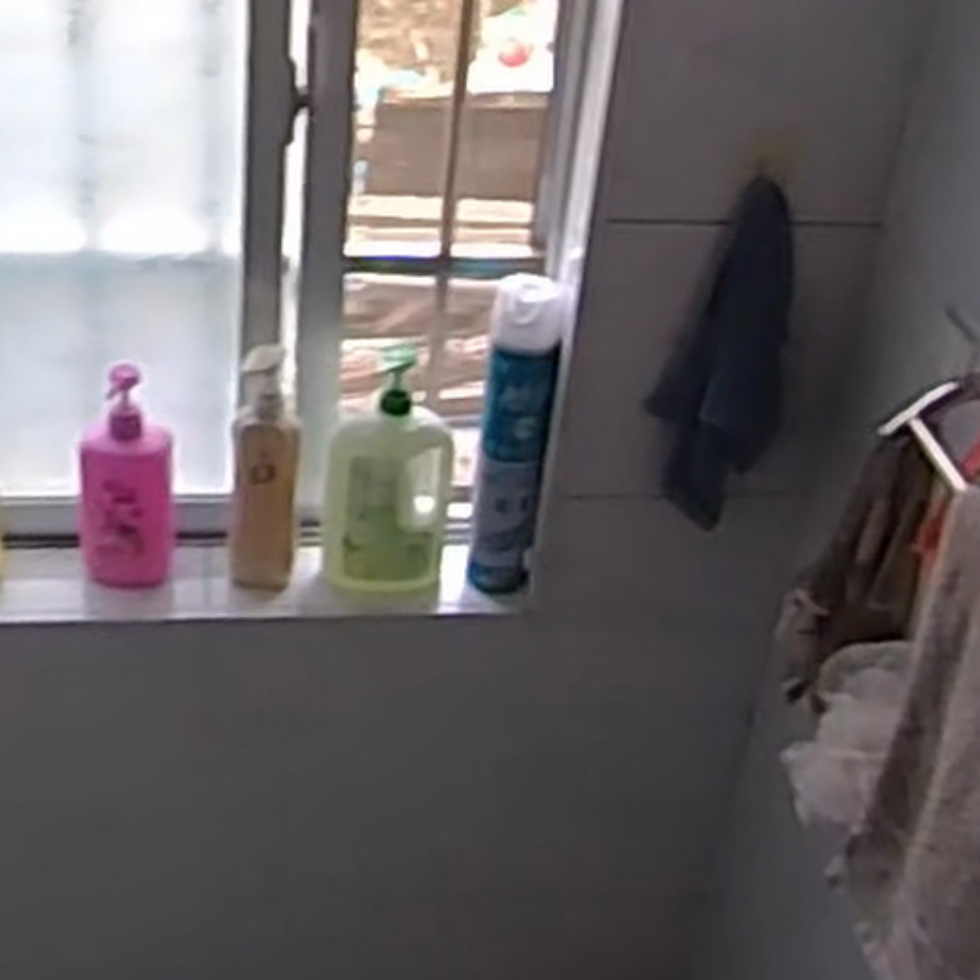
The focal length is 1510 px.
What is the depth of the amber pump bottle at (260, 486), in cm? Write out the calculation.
Endpoints: (271, 344), (260, 595)
Physical size: about 25.0 cm
Apparent size = sqrt((271 - 260)^2 + (595 - 344)^2) = 251 px
Distance from the camera = focal length * physical size / apparent size = 1510 * 25.0 / 251 = 150.4 cm
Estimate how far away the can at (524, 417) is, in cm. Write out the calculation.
Endpoints: (536, 275), (487, 597)
Physical size: about 32.4 cm
Apparent size = sqrt((536 - 487)^2 + (597 - 275)^2) = 326 px
Distance from the camera = focal length * physical size / apparent size = 1510 * 32.4 / 326 = 150.1 cm
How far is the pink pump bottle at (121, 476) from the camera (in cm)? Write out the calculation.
Endpoints: (127, 362), (126, 591)
Physical size: about 22.6 cm
Apparent size = sqrt((127 - 126)^2 + (591 - 362)^2) = 229 px
Distance from the camera = focal length * physical size / apparent size = 1510 * 22.6 / 229 = 149.0 cm
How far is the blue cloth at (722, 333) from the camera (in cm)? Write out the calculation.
Endpoints: (792, 213), (663, 496)
Physical size: about 28.7 cm
Apparent size = sqrt((792 - 663)^2 + (496 - 213)^2) = 311 px
Distance from the camera = focal length * physical size / apparent size = 1510 * 28.7 / 311 = 139.3 cm
